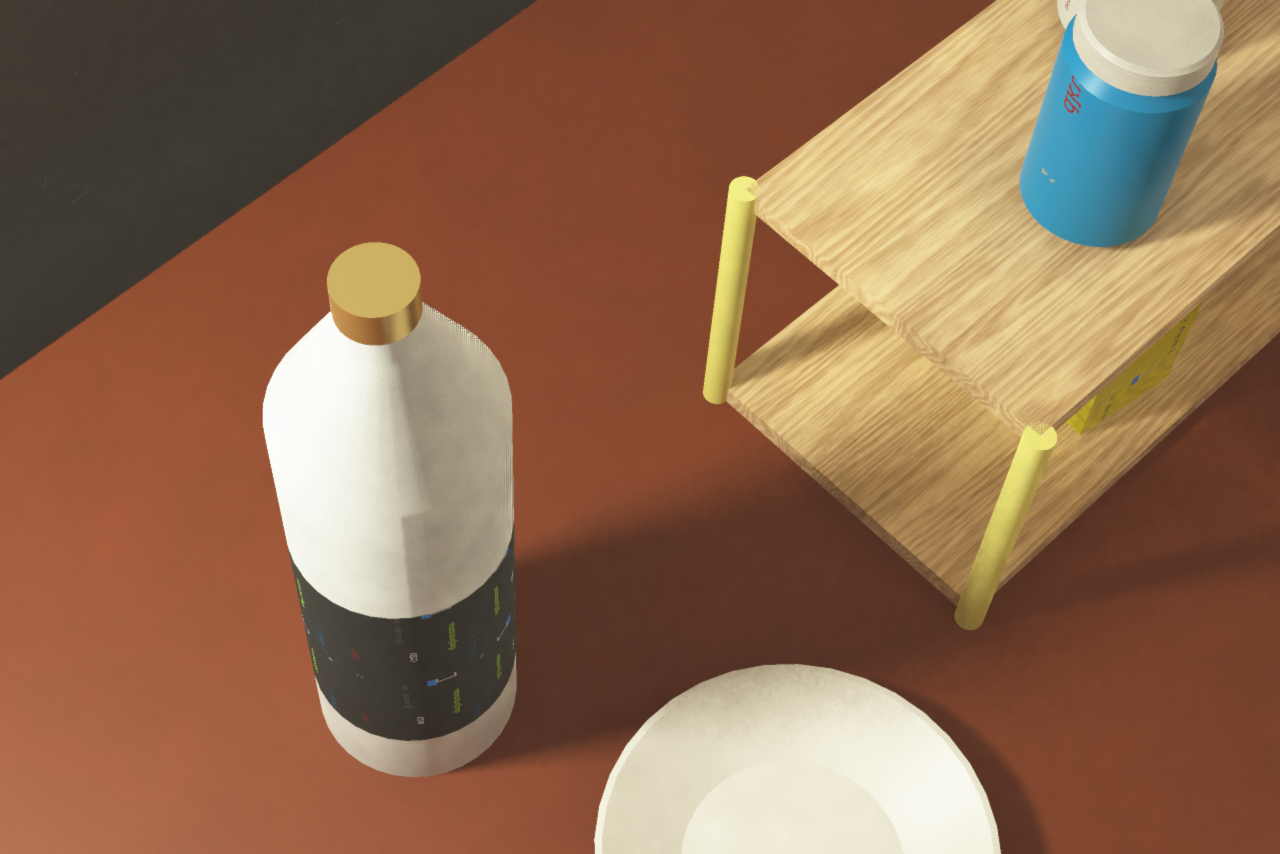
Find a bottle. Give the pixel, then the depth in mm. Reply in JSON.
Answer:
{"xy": [399, 518], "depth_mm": 721}

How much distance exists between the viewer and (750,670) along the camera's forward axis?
925 mm

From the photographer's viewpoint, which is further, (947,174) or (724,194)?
(724,194)

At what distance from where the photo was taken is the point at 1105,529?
3.276 feet

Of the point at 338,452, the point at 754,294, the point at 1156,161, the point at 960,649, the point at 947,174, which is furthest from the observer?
the point at 754,294

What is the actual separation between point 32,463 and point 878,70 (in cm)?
49.2

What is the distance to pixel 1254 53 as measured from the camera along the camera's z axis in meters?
0.946

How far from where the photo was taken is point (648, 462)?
1007 mm

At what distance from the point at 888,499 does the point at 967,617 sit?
0.070 metres

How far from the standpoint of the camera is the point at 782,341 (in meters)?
1.035

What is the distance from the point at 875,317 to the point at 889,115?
15.1cm

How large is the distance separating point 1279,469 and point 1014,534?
201mm

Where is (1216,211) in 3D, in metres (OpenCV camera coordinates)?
(0.247, -0.092, 0.898)

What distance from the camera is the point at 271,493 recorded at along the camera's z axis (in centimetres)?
98.9

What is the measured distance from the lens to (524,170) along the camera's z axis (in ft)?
3.599

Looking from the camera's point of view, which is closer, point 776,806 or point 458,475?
point 458,475

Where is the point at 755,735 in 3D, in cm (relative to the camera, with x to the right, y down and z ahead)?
(5.1, 13.6, 92.5)

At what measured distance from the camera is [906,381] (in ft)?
3.365
